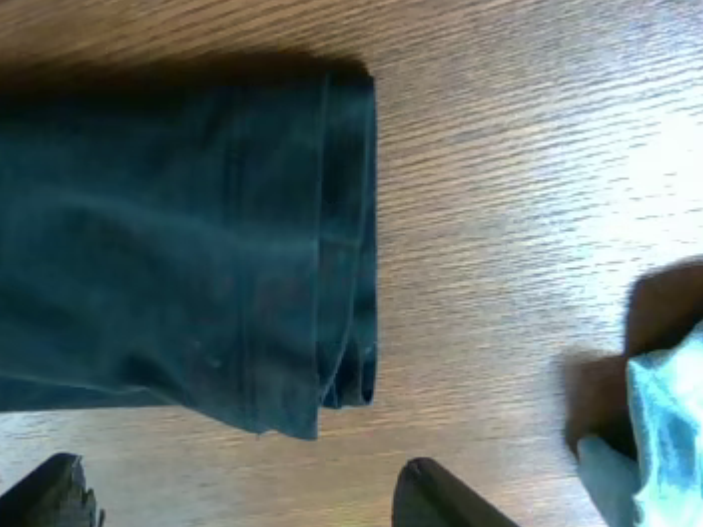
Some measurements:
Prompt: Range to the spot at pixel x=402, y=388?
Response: Roughly 23.9 centimetres

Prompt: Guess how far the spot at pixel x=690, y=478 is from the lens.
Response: Roughly 23.1 centimetres

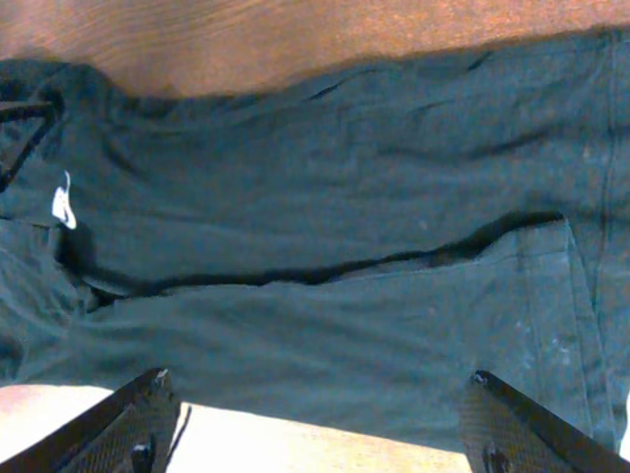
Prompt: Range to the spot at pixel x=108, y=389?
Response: Roughly 36.6 centimetres

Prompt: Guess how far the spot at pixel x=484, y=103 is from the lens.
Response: Roughly 25.5 centimetres

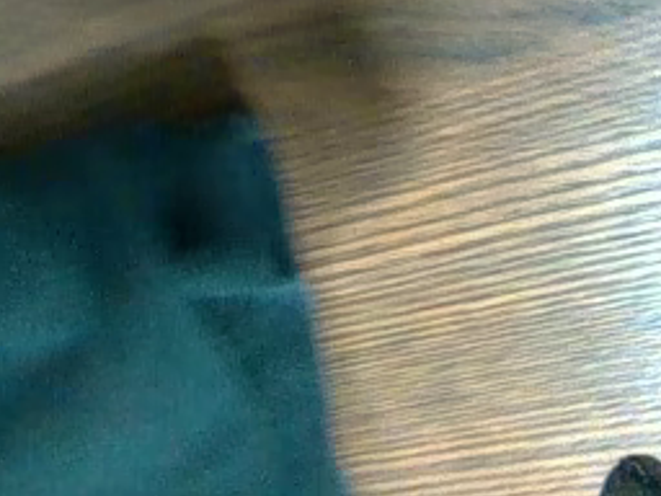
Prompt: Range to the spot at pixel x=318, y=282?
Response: Roughly 15.0 centimetres

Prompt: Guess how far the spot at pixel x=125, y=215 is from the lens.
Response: Roughly 14.7 centimetres

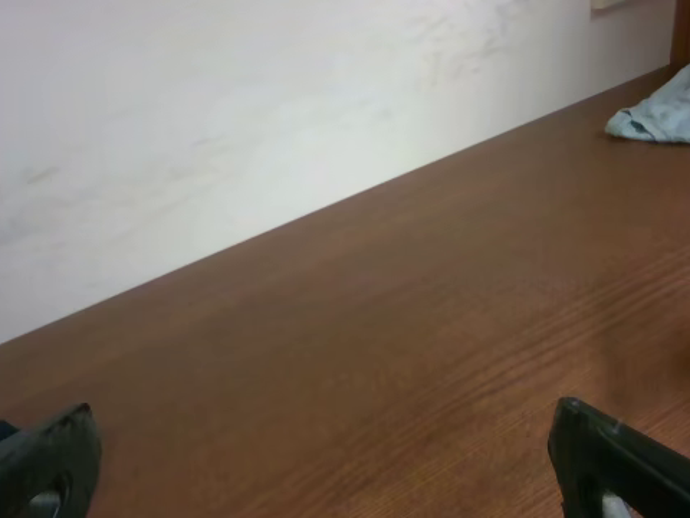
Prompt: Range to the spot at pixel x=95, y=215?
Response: Roughly 54.6 centimetres

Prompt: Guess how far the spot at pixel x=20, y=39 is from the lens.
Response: Roughly 45.8 centimetres

